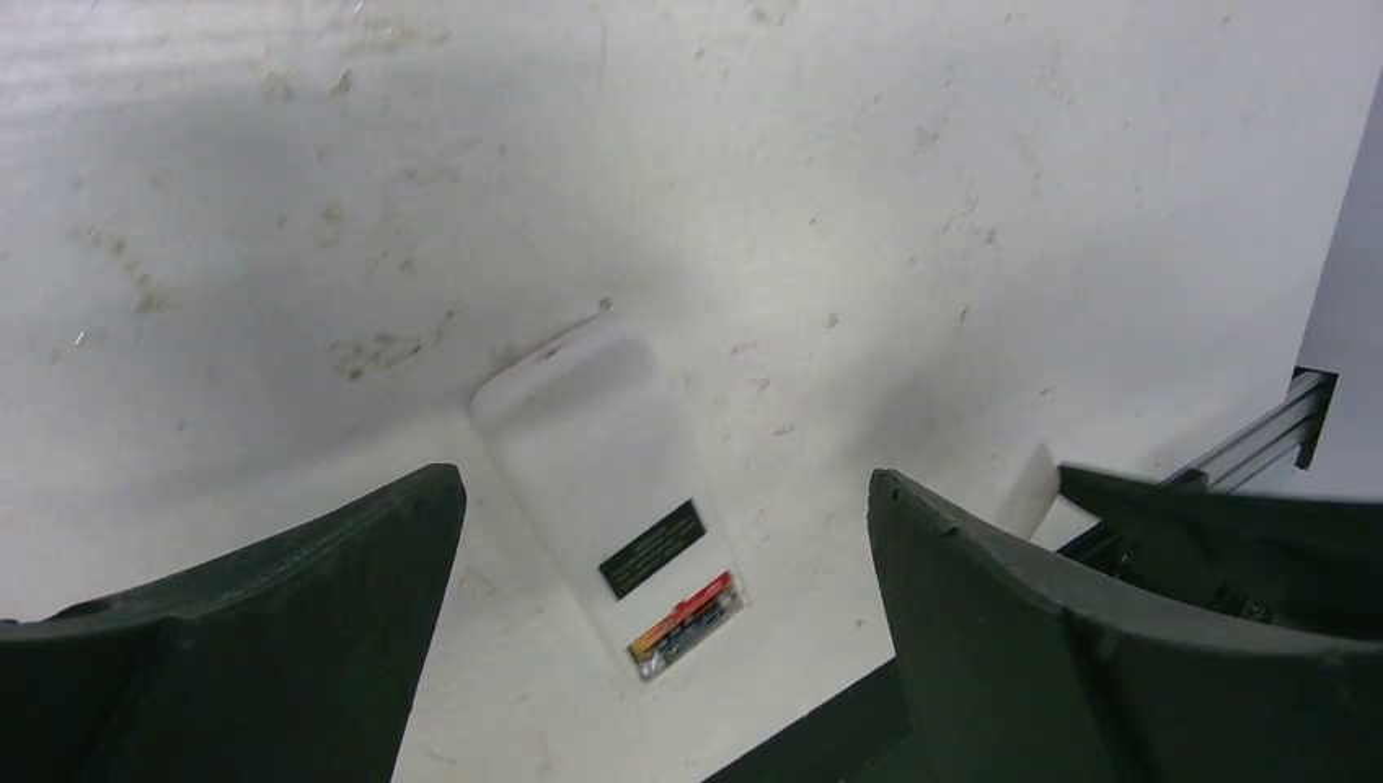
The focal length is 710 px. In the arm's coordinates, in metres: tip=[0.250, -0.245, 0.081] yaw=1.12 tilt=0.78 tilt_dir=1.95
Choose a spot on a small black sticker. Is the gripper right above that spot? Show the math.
Small black sticker: pixel (627, 570)
Where the gripper would land: (558, 405)
Gap right in the picture ≈ 0.020 m
Gap up in the picture ≈ -0.059 m
Picture right, in the arm's axes = (cos(yaw), sin(yaw)) = (cos(1.12), sin(1.12)) = (0.436, 0.900)
Picture up, in the arm's axes = (-sin(yaw), cos(yaw)) = (-0.900, 0.436)
Move = gap right × picture right + gap up × picture up = 0.020 × (0.436, 0.900) + (-0.059) × (-0.900, 0.436) = (0.062, -0.008) m
Goal = tip + move = (0.250, -0.245) + (0.062, -0.008) = (0.312, -0.253) m
Length of the move = √(0.062² + (-0.008)²) = 0.063 m
Lined up (within 0.02 m)? 0.063 ≥ 0.02, so no
